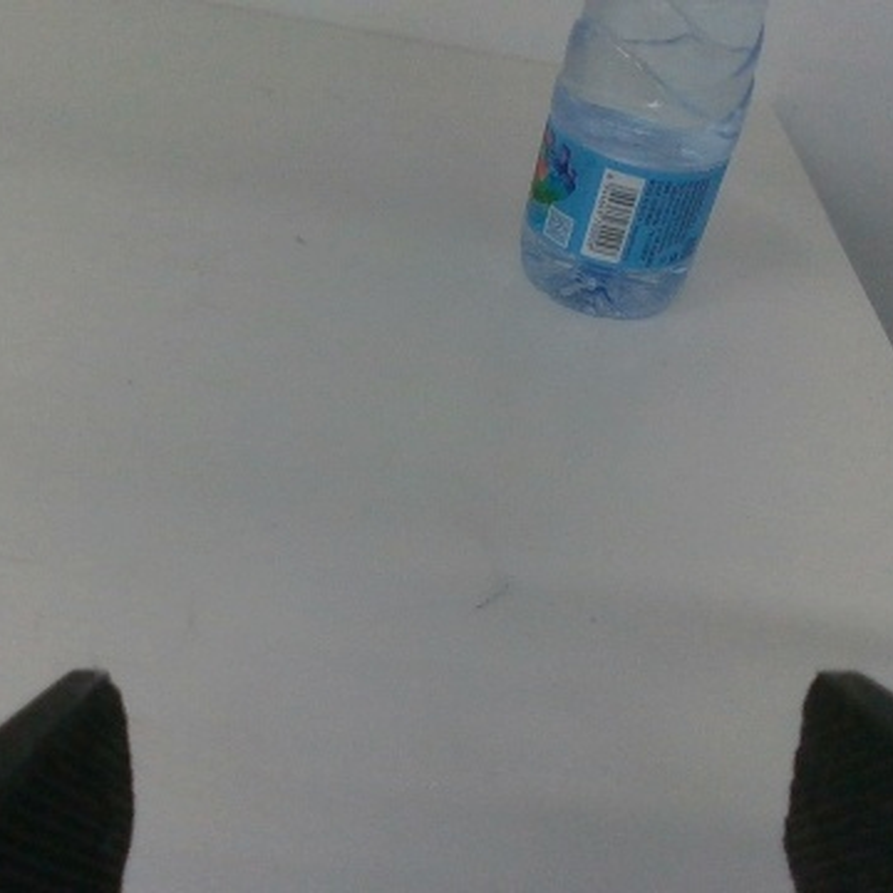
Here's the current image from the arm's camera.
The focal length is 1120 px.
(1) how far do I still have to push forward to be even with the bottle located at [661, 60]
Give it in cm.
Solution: 29.6 centimeters ahead.
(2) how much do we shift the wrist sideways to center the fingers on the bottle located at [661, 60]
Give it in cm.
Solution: About 7.7 centimeters right, I think.
